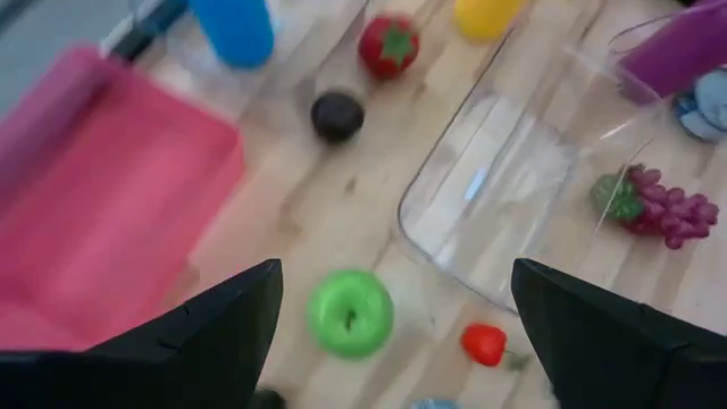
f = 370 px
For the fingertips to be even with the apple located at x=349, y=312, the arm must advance 16.9 centimeters.
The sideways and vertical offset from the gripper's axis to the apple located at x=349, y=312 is 2.5 centimeters to the left and 13.7 centimeters down.
